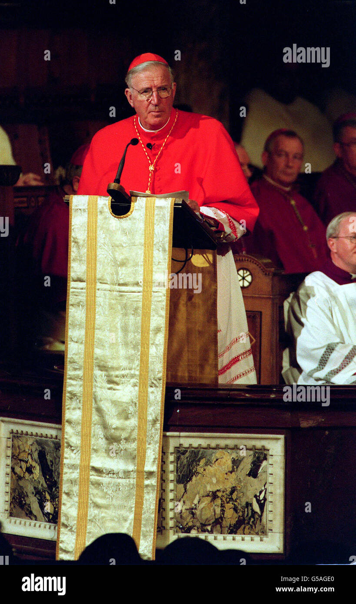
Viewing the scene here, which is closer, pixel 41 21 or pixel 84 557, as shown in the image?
pixel 84 557

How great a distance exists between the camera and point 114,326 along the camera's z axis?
6.24 m

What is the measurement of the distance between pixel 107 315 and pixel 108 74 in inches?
198

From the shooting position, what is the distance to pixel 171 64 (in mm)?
10977

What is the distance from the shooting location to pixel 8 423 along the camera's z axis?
700cm

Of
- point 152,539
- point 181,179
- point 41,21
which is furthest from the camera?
point 41,21

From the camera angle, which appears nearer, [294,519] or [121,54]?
[294,519]

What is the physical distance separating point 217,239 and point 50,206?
410 centimetres

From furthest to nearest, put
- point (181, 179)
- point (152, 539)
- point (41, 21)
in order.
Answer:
point (41, 21), point (181, 179), point (152, 539)

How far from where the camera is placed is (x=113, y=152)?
7.83 m

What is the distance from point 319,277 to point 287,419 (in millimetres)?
3104

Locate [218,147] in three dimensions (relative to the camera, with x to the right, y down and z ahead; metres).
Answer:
(0.21, -0.81, 7.64)

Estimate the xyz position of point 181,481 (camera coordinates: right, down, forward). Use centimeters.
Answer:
(2, 80, 652)

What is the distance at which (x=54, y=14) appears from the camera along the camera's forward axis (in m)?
10.7

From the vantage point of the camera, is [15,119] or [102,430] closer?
[102,430]

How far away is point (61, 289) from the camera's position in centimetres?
1073

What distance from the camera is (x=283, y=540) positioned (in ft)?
21.5

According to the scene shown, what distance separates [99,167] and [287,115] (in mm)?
3819

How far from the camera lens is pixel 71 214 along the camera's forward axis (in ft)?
20.7

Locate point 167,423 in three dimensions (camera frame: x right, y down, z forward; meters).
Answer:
(-0.05, 0.55, 6.55)

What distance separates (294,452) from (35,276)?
14.7 feet

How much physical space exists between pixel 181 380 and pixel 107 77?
4.59 m

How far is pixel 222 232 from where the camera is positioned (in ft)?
22.8
